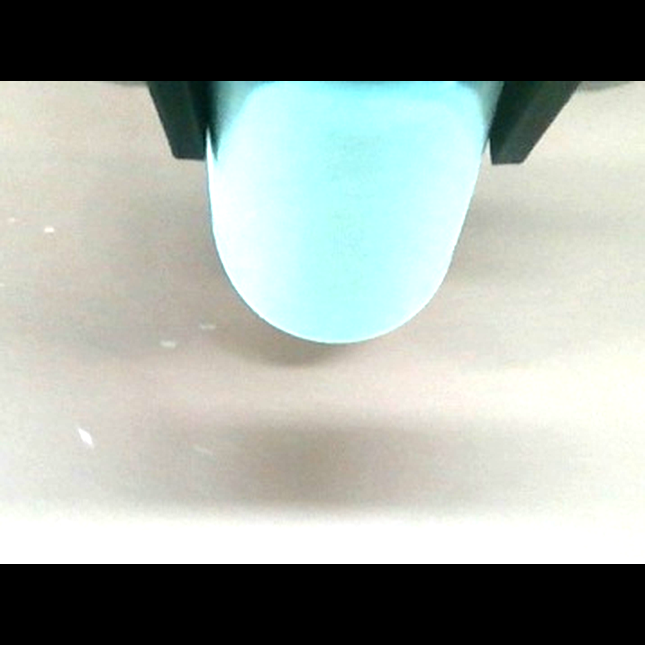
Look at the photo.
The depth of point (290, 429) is 0.237 m.
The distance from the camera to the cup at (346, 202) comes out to 0.141 m.
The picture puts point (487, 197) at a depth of 0.271 m.
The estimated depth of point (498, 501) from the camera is 0.232 m.
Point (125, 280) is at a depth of 0.253 m.
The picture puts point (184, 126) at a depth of 0.140 m.
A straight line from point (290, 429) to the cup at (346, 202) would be 0.115 m long.
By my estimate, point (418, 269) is 0.175 m from the camera.
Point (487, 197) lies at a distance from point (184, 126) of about 0.159 m.
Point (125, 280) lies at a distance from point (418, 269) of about 0.123 m.
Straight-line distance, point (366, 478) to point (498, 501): 0.045 m.
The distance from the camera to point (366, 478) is 0.232 m.
